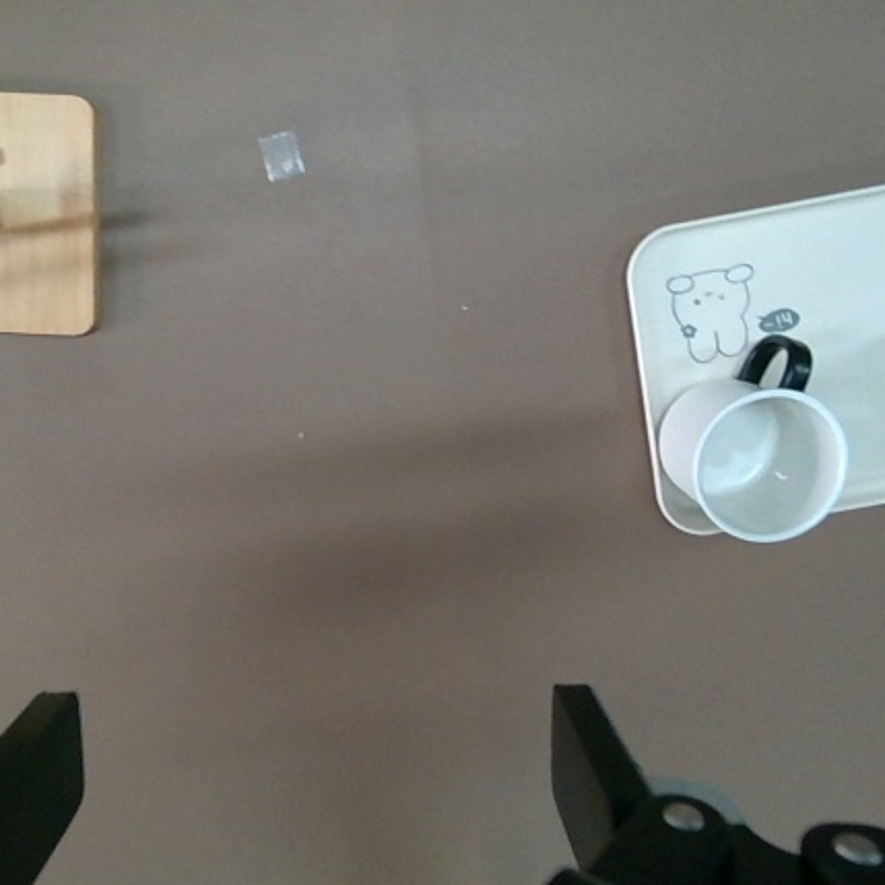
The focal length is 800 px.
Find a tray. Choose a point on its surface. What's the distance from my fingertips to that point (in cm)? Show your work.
Where the fingertips would meet: at (321, 707), depth ≈ 16.4 cm
Tray: at (863, 273), depth ≈ 54.3 cm
Forward = object depth − fingertip depth = 54.3 − 16.4 = 37.9 cm
Right of the fingertips ≈ 34.7 cm
Down from the fingertips ≈ -15.3 cm
Distance = √(forward² + right² + down²) = √(37.9² + 34.7² + (-15.3)²) = 53.6 cm
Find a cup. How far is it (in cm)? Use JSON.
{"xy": [758, 452], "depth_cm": 56.6}
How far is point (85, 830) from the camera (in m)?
0.619
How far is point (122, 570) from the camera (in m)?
0.586
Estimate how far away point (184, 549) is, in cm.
58.3
